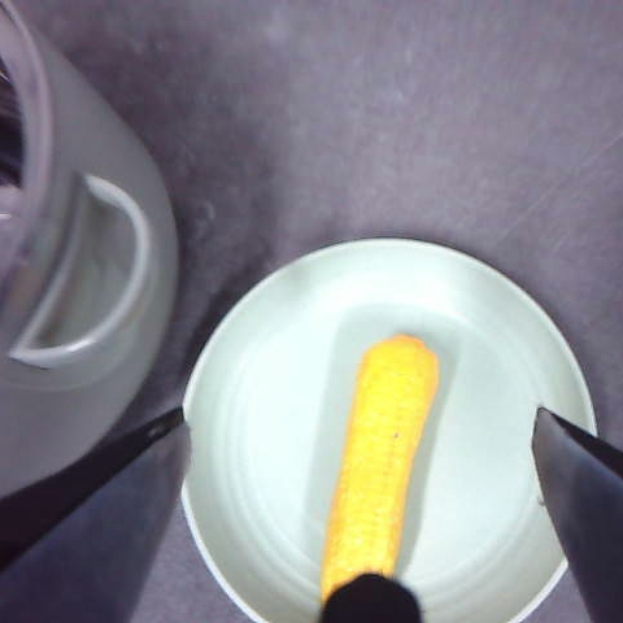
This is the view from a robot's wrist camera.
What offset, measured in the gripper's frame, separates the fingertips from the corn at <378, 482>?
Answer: Right by 0.3 inches, down by 3.7 inches, forward by 4.0 inches.
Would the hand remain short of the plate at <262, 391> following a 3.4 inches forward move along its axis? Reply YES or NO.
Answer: YES.
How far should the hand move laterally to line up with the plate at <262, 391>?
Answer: Left by 2.1 inches.
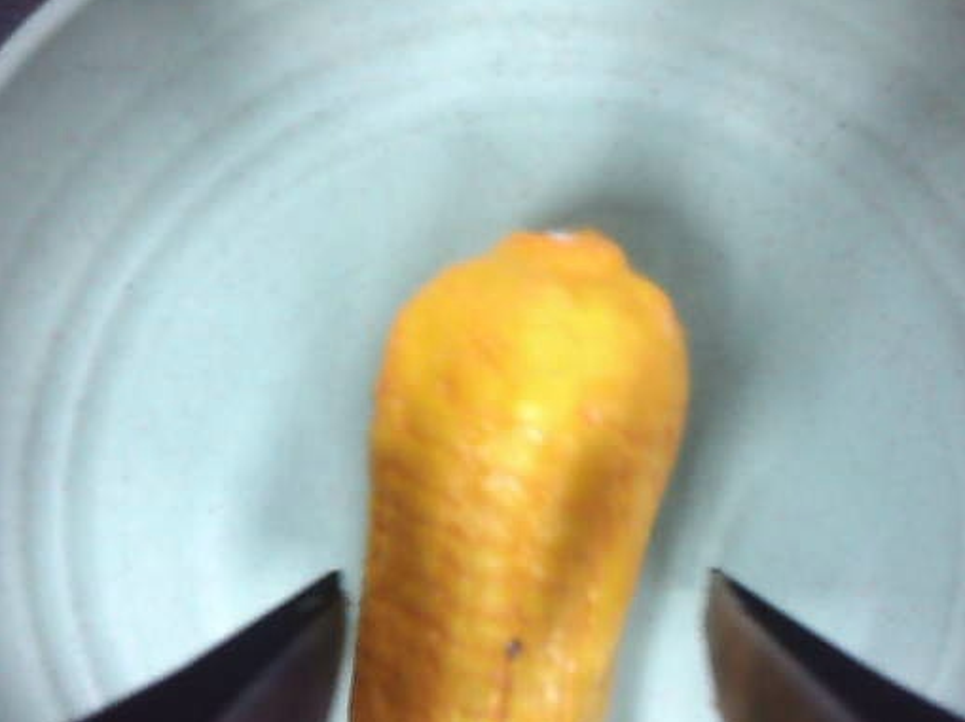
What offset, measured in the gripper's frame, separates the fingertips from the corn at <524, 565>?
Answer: Left by 0.0 inches, up by 0.8 inches, back by 1.0 inches.
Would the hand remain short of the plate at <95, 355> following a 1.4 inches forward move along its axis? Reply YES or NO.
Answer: NO.
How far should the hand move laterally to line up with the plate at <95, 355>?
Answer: Left by 2.7 inches.
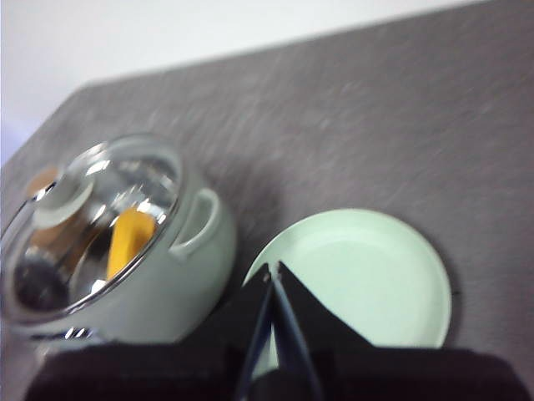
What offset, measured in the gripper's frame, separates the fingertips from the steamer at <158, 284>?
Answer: Left by 4.1 inches, down by 4.9 inches, forward by 6.9 inches.
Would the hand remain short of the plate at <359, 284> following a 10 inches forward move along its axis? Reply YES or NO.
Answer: NO.
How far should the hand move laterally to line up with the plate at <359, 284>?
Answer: Right by 3.4 inches.
